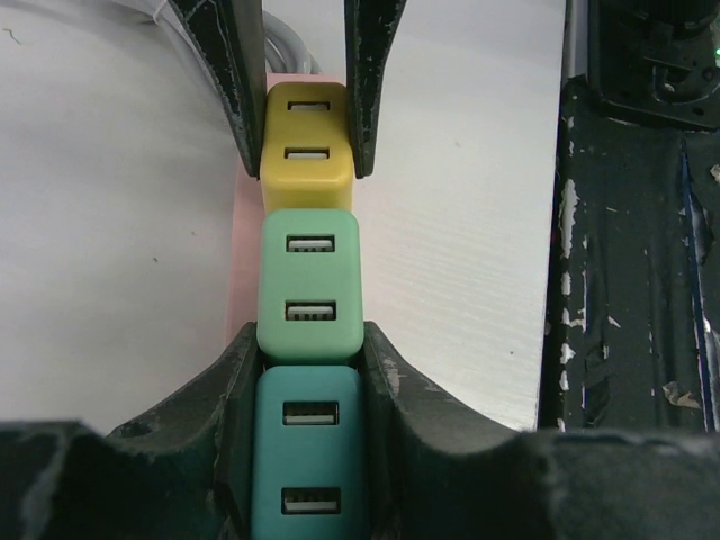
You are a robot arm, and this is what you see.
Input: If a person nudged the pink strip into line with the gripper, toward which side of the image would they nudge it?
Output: Right
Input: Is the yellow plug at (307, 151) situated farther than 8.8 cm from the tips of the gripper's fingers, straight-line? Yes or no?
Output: No
